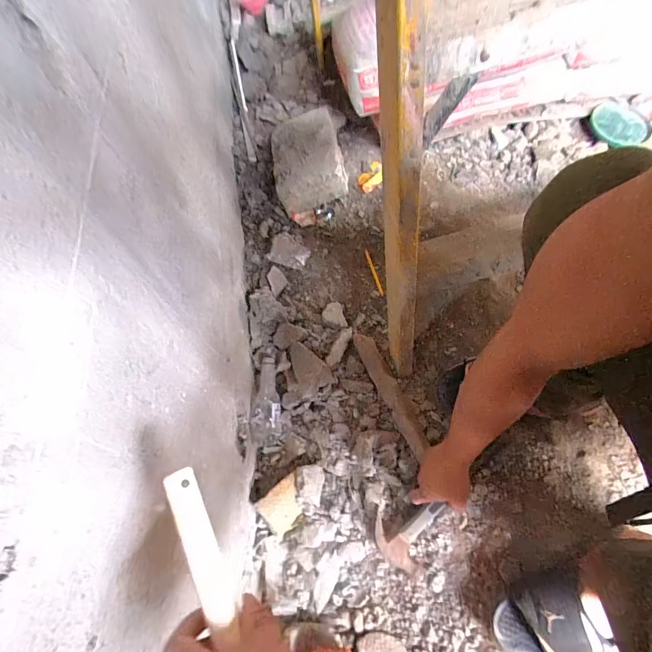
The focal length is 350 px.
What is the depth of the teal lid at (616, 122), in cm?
103.2
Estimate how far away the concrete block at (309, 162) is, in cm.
105.3
